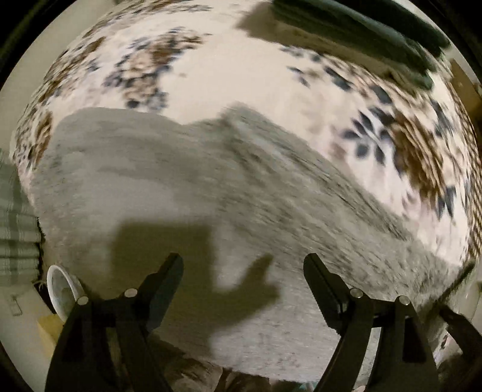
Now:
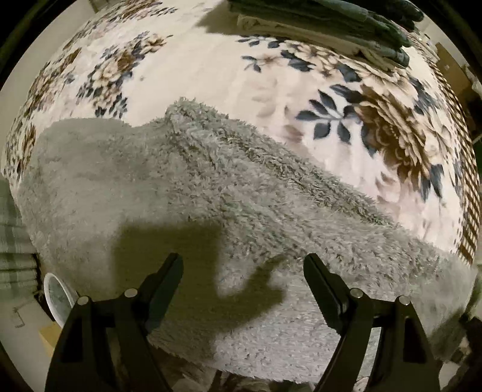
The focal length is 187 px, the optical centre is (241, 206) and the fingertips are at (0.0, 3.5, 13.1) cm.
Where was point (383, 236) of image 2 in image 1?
[407, 251]
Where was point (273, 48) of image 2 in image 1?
[316, 62]
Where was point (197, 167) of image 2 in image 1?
[256, 177]
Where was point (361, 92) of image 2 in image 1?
[393, 115]
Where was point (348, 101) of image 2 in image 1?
[382, 124]
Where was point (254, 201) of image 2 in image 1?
[307, 214]
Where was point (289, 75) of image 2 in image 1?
[333, 93]
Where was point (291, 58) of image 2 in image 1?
[333, 74]
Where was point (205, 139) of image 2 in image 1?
[266, 149]
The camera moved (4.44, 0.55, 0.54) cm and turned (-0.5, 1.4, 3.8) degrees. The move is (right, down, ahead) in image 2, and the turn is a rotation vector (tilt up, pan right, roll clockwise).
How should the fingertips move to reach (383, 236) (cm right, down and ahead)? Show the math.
Same point in image 1: (407, 251)
Lens distortion: too large to triangulate
Depth ≈ 14.8 cm
Right of the camera ≈ 14.4 cm
Down from the camera ≈ 3.1 cm
From the fingertips = (right, down, depth) - fingertips = (14.4, 3.1, 14.8) - (0.0, 3.5, 13.1) = (14.4, -0.4, 1.7) cm
Between the fingers? no
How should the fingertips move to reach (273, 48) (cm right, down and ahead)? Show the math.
Same point in image 1: (316, 62)
Lens distortion: too large to triangulate
Depth ≈ 18.9 cm
Right of the camera ≈ 4.5 cm
Down from the camera ≈ -22.2 cm
From the fingertips = (right, down, depth) - fingertips = (4.5, -22.2, 18.9) - (0.0, 3.5, 13.1) = (4.5, -25.7, 5.8) cm
Between the fingers? no
